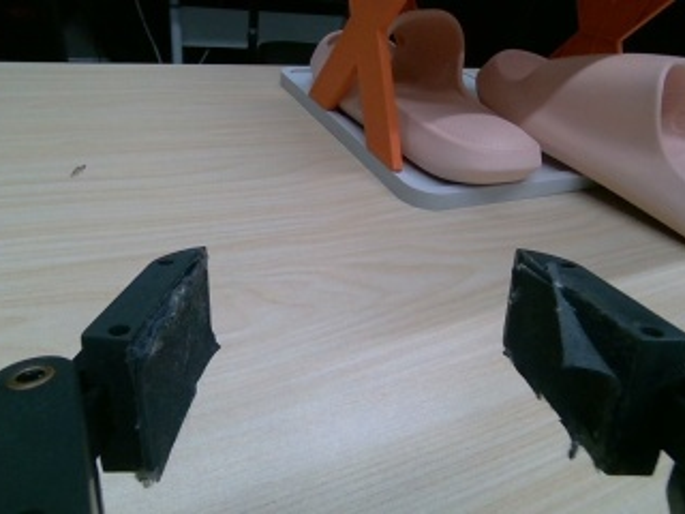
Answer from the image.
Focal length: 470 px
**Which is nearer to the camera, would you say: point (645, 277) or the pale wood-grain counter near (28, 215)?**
pale wood-grain counter near (28, 215)

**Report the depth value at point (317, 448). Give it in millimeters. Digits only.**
157

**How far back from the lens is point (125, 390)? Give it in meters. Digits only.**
0.068

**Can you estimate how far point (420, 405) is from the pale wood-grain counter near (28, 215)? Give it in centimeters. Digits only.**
21.6

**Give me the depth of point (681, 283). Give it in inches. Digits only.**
10.9

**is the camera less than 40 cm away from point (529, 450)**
yes

